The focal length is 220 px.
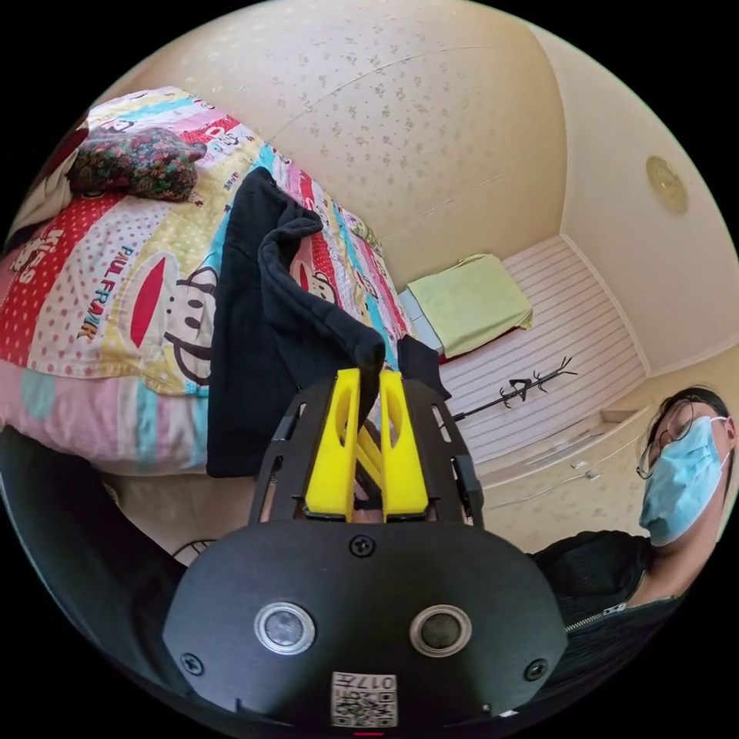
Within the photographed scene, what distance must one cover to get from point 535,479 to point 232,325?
1.953 m

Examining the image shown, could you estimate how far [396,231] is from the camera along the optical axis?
1.819 meters

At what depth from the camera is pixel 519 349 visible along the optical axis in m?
2.325

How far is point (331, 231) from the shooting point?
1.039 meters

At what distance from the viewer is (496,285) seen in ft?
7.151

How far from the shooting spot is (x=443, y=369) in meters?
2.846

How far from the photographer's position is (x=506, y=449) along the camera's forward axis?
7.766 ft

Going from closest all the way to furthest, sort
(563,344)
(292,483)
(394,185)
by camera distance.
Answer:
(292,483) < (394,185) < (563,344)

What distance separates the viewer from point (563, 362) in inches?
78.90

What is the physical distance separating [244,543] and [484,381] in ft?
9.577

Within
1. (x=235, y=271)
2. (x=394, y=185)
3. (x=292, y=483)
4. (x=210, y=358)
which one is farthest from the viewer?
(x=394, y=185)

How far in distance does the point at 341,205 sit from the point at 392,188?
17.57 inches

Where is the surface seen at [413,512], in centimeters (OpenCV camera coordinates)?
(1.3, 4.3, 6.1)

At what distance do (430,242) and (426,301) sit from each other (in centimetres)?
69.0

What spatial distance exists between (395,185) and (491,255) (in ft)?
5.186

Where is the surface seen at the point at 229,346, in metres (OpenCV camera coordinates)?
(-0.211, -0.046, 0.280)

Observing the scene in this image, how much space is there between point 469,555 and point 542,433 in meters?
3.043

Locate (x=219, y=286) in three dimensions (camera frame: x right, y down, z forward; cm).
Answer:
(-26.1, -15.5, 29.9)

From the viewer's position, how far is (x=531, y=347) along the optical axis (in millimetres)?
2238

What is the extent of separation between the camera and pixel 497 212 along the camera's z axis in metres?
1.690

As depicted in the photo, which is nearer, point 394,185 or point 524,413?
point 394,185

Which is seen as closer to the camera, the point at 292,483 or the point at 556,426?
the point at 292,483

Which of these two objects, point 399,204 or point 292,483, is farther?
point 399,204
